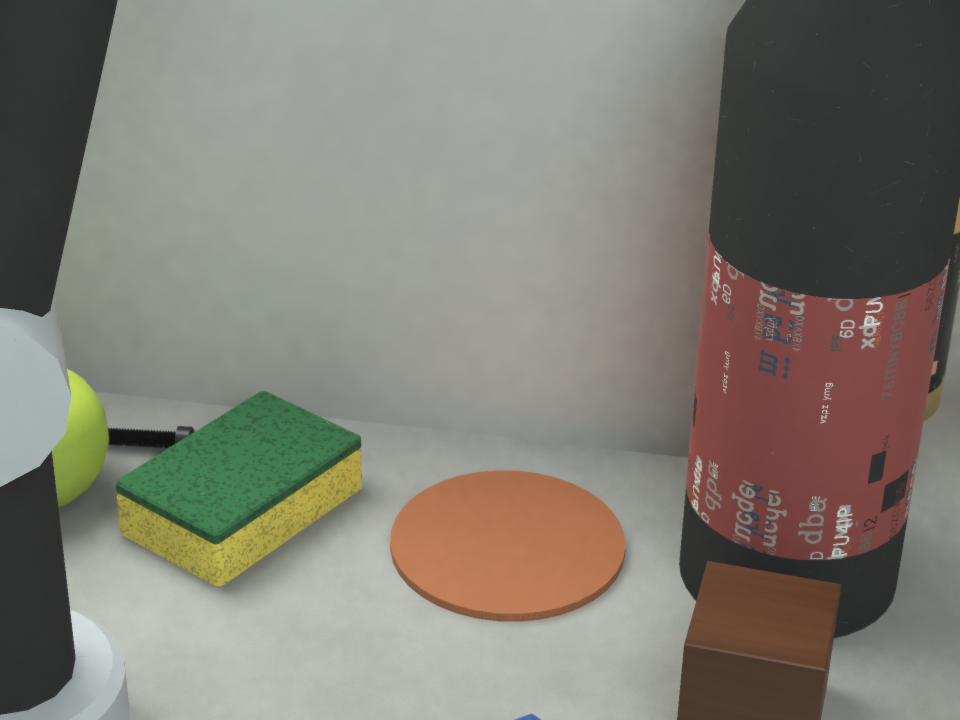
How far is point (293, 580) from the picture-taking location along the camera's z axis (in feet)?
2.686

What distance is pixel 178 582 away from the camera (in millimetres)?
816

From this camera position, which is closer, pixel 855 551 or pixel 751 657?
pixel 751 657

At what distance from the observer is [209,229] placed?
0.876 m

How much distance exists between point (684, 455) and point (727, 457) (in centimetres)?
13.2

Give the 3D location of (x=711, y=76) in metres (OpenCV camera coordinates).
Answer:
(0.091, -0.111, 0.799)

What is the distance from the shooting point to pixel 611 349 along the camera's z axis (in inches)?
34.40

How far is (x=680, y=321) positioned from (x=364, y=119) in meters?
0.158

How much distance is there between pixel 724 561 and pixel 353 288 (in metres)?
0.207

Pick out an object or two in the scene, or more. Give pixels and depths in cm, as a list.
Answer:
- block (758, 646): 71.3 cm
- coaster (507, 545): 83.4 cm

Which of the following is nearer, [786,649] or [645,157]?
[786,649]

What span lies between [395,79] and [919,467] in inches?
11.30

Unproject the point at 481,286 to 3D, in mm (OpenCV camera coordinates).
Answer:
(1, -31, 868)

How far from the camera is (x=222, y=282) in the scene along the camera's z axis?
889 millimetres

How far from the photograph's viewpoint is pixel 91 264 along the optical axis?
2.940ft

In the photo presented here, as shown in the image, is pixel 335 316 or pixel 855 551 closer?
pixel 855 551

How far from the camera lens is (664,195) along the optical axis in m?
0.830

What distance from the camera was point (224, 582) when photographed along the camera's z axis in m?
0.812
